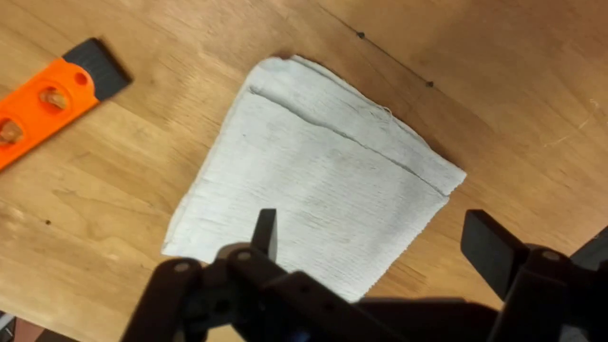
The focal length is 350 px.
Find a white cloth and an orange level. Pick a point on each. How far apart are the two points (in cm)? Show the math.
White cloth: pixel (315, 157), depth ≈ 29.9 cm
Orange level: pixel (83, 77), depth ≈ 27.5 cm
Offset across the image ≈ 19.4 cm
Depth offset = 29.9 - 27.5 = 2.4 cm
Distance = √(offset across the image² + depth offset²) = √(19.4² + 2.4²) = 19.5 cm
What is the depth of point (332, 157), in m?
0.298
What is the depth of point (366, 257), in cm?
34.0
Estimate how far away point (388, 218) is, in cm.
32.2
